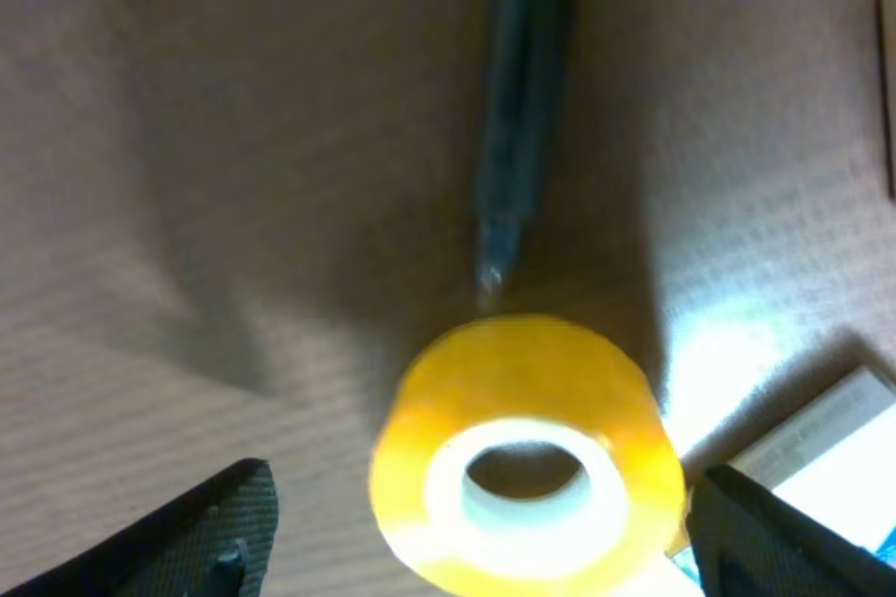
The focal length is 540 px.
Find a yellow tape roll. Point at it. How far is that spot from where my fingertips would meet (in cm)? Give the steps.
Where the fingertips would meet: pixel (473, 489), depth ~ 9.5 cm
Yellow tape roll: pixel (520, 380), depth ~ 8.2 cm
Ahead = object depth - fingertip depth = 8.2 - 9.5 = -1.3 cm
Right of the fingertips ~ 0.7 cm
Down from the fingertips ~ -2.1 cm
Distance = sqrt(ahead**2 + right**2 + down**2) = sqrt((-1.3)**2 + 0.7**2 + (-2.1)**2) = 2.6 cm
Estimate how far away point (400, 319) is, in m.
0.10
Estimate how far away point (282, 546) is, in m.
0.13
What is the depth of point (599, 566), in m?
0.09
